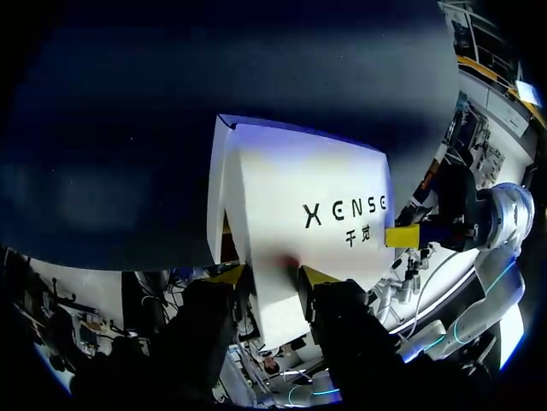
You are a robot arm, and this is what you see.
(1) distance camera the point at x=254, y=144
(Unit: centimeters)
Solution: Around 10.0 centimetres
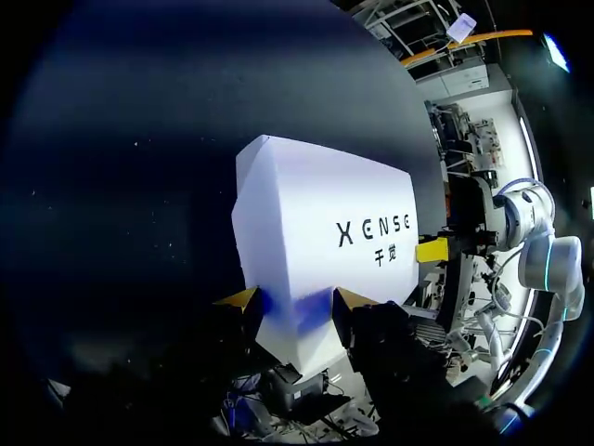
(2) distance camera the point at x=200, y=93
(Unit: centimeters)
Solution: Around 11.3 centimetres
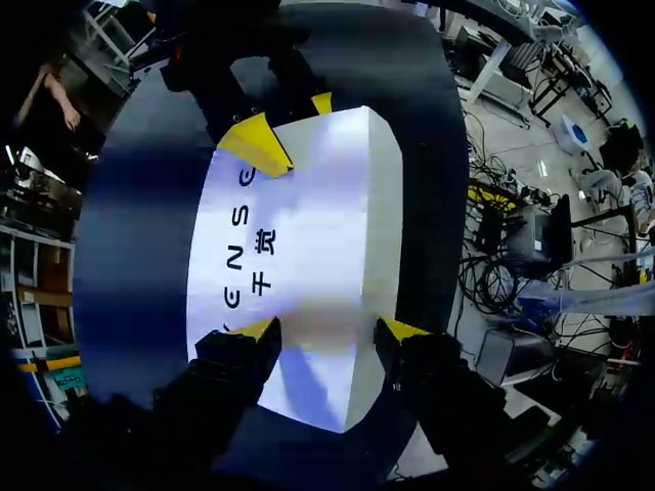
(3) distance camera the point at x=475, y=236
(Unit: centimeters)
Solution: Around 81.1 centimetres
